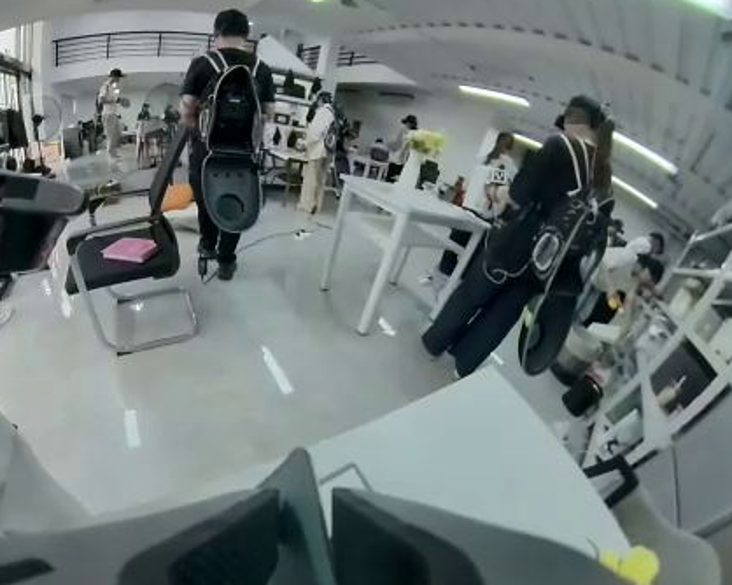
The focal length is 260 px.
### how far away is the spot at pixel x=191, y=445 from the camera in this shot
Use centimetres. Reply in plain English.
The spot at pixel x=191, y=445 has a depth from the camera of 72.3 cm.

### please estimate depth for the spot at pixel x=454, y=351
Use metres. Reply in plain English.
From where the picture was taken, the spot at pixel x=454, y=351 is about 1.569 m away.

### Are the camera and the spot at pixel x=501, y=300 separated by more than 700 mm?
yes

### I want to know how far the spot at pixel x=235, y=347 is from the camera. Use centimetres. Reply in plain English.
Relative to the camera, the spot at pixel x=235, y=347 sits at a depth of 120.4 cm.

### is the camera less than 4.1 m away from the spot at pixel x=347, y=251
yes

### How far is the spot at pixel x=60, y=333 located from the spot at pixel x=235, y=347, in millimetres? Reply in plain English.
A straight line from the spot at pixel x=60, y=333 to the spot at pixel x=235, y=347 would be 1047 mm long.

